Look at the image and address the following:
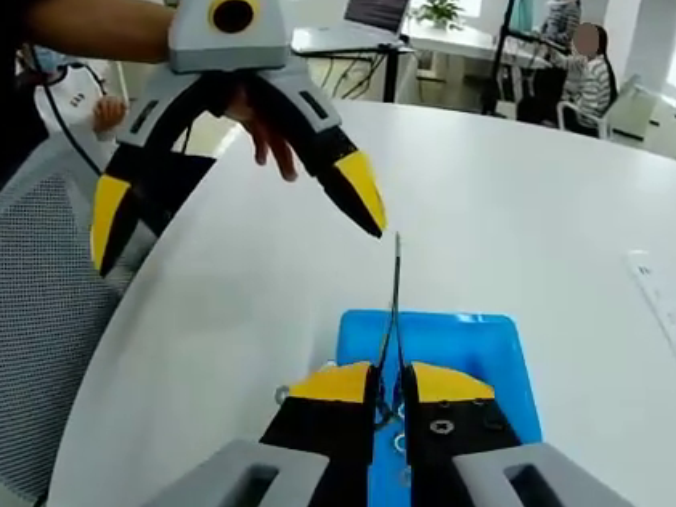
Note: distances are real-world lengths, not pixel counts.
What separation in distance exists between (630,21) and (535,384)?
14.254ft

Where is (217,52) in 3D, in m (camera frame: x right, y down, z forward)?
(-0.076, -0.114, 0.165)

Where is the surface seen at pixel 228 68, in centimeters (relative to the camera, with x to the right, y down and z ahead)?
(-7.2, -11.0, 17.9)

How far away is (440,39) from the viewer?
5.917ft

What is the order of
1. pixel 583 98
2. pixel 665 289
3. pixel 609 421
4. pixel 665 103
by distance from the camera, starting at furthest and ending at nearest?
1. pixel 665 103
2. pixel 583 98
3. pixel 665 289
4. pixel 609 421

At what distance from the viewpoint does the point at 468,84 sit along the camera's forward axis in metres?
2.471

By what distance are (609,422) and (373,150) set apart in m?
0.479

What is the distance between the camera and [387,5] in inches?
26.93

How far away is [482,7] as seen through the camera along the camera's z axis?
2946 mm

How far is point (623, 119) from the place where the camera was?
249.6 cm

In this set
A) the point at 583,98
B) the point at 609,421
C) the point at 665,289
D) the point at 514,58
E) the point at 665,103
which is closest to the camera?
the point at 609,421

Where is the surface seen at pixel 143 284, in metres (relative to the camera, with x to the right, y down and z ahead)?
(-0.196, 0.036, 0.301)

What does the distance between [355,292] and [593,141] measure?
73.6cm

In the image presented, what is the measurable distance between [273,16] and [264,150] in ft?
0.431

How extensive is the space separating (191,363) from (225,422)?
0.190 feet

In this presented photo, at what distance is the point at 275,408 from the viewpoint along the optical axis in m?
0.226

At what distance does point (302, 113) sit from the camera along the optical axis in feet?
0.621

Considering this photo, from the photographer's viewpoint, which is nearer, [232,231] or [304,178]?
[232,231]

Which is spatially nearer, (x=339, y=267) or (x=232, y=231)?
(x=339, y=267)

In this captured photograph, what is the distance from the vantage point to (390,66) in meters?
0.843

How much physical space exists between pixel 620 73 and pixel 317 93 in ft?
13.865

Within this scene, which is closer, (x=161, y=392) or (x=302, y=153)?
(x=302, y=153)

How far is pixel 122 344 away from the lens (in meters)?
0.251
